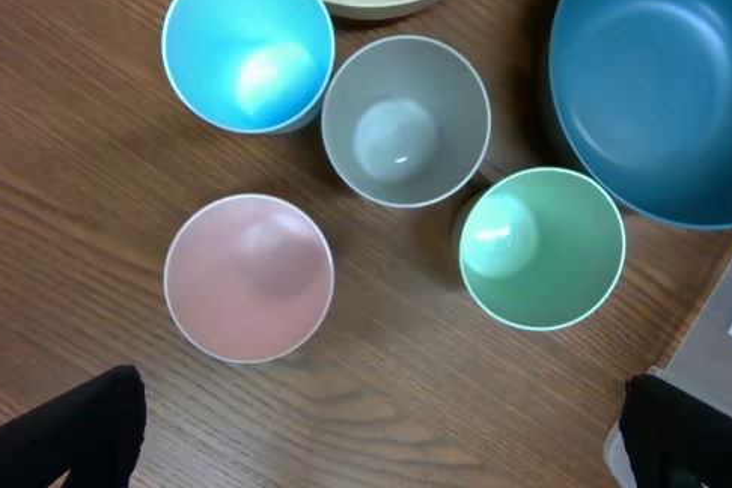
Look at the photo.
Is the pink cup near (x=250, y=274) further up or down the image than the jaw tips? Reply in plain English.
The pink cup near (x=250, y=274) is further up in the image.
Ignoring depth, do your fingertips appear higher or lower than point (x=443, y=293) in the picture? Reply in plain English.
The fingertips are lower in the picture.
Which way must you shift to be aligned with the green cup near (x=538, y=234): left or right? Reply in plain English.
The lateral correction needed for the green cup near (x=538, y=234) is to the right.
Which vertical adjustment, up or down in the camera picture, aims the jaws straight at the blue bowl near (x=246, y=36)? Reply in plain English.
To be aimed dead at the blue bowl near (x=246, y=36), I should move in my camera view up.
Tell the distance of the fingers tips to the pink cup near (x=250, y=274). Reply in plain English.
Straight-line range from the fingertips to the pink cup near (x=250, y=274): 21.5 cm.
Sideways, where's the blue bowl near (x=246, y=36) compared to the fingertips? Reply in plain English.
The off-center distance of the blue bowl near (x=246, y=36) from the gripper centerline is 8.1 cm to the left.
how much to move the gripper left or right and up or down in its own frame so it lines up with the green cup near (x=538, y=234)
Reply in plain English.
The in-plane displacement from the gripper axis to the green cup near (x=538, y=234) amounts to 9.4 cm to the right and 7.1 cm down.
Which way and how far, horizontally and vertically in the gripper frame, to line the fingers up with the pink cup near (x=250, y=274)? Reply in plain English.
The sideways and vertical offset from the gripper's axis to the pink cup near (x=250, y=274) is 8.3 cm to the left and 8.7 cm down.
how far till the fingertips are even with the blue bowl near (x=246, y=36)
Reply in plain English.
The approach-axis offset between the TCP and the blue bowl near (x=246, y=36) is 22.5 cm.
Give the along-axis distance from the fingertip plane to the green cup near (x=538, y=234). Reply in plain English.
Along the tool axis, the green cup near (x=538, y=234) sits beyond the tool tip by 20.0 cm.
